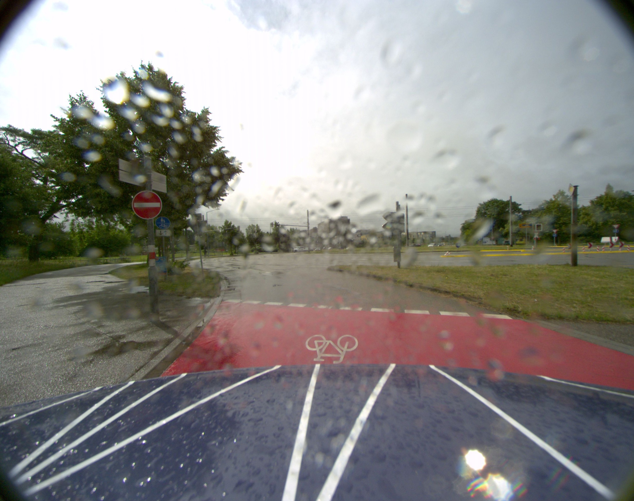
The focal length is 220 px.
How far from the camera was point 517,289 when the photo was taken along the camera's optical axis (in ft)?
21.6

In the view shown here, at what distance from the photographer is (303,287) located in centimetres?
901

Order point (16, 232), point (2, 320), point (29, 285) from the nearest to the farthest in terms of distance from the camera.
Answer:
point (2, 320)
point (29, 285)
point (16, 232)

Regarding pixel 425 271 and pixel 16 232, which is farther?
pixel 16 232

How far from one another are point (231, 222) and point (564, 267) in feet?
196

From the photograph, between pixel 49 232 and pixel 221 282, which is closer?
pixel 221 282

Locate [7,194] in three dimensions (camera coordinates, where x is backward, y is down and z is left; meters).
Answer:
(-15.18, -4.02, 21.21)

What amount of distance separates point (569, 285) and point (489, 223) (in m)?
86.8

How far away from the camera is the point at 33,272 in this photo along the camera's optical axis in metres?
15.8

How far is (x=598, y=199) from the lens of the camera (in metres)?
46.1

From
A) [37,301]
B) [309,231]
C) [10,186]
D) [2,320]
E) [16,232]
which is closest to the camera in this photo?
[2,320]

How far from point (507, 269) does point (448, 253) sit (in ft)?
46.4

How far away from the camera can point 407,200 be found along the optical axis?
34254mm

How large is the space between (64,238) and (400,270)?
79.1 meters

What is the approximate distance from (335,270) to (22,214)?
22084 mm

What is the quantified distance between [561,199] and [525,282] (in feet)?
228

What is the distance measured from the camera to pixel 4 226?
15.0m

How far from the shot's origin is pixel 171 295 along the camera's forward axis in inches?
314

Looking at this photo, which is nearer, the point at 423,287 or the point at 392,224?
the point at 423,287

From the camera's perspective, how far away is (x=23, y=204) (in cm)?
1557

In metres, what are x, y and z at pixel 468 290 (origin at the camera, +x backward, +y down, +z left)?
(-6.58, 1.10, -4.45)

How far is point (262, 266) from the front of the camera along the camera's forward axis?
18616mm

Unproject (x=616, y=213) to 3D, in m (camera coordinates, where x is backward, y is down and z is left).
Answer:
(-43.29, -7.59, -57.91)
